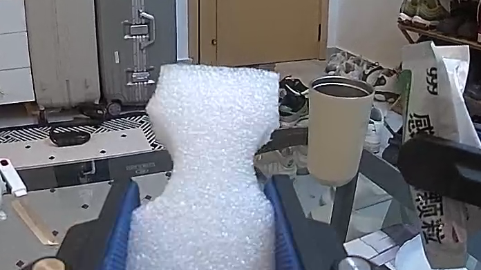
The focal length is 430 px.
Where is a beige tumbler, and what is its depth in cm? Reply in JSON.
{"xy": [338, 130], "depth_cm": 49.0}
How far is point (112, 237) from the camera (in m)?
0.090
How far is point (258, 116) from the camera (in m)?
0.122
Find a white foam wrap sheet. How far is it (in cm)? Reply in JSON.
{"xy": [209, 206], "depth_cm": 10.4}
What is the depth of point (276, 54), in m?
2.634
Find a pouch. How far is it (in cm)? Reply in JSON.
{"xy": [437, 117], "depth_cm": 12.5}
